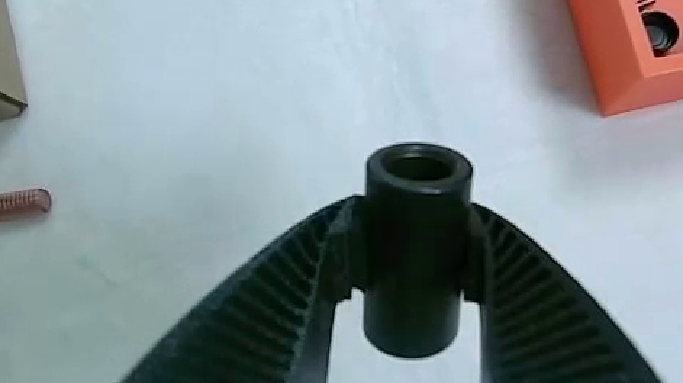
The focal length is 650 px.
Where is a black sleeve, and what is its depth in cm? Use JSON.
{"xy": [419, 279], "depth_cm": 13.2}
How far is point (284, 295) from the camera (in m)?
0.104
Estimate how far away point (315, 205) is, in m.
0.237
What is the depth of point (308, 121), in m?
0.244
